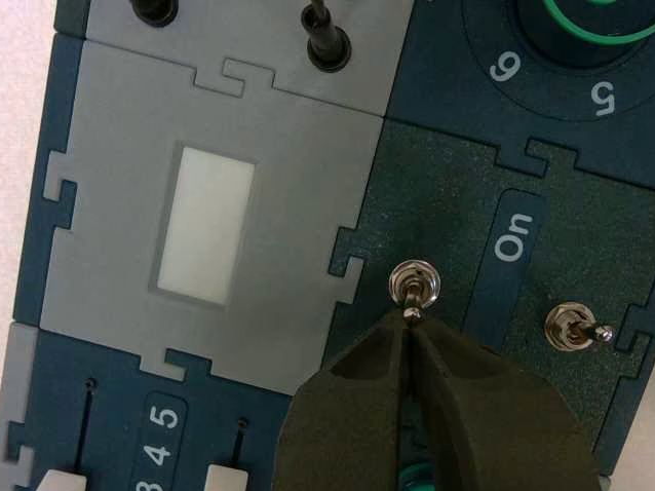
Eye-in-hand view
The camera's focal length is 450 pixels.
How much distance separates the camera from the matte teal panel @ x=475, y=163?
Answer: It's about 14.1 cm away.
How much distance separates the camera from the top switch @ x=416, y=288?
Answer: It's about 14.5 cm away.
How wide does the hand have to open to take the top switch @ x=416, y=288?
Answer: I'd put it at 1.7 cm.
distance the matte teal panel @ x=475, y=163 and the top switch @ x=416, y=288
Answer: Close to 4.4 cm.
